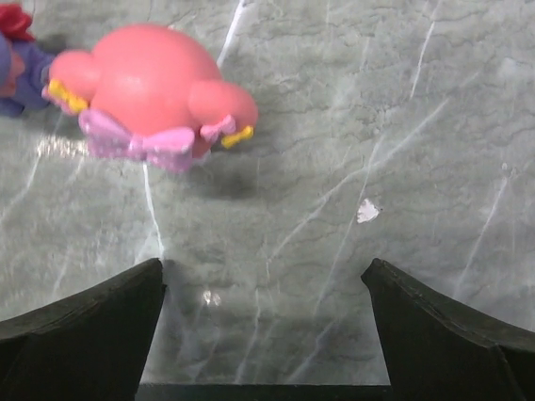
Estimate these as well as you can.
(1) The pink toy located at (149, 94) — how wide is it in reality?
Solution: The pink toy located at (149, 94) has a width of 42 millimeters.
